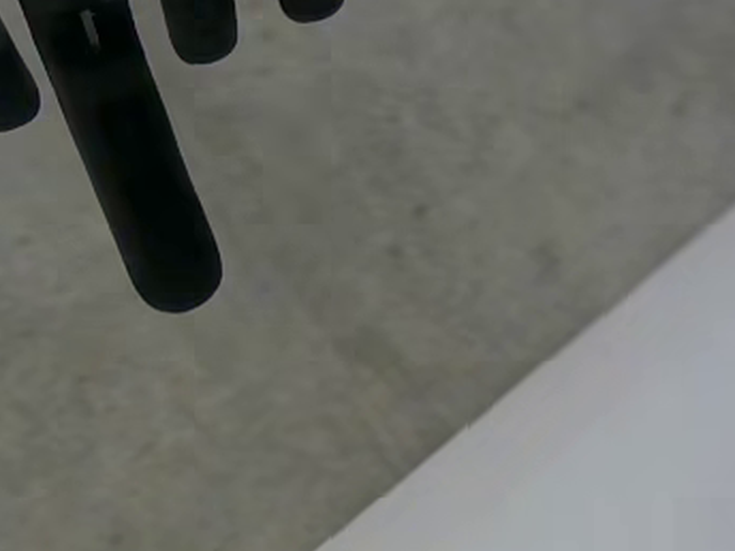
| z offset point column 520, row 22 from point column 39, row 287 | 0.15 m |
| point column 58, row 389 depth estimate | 0.60 m |
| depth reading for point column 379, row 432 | 0.67 m |
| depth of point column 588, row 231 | 0.76 m |
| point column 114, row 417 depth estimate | 0.61 m |
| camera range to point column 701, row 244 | 0.76 m |
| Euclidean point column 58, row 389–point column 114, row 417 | 0.04 m |
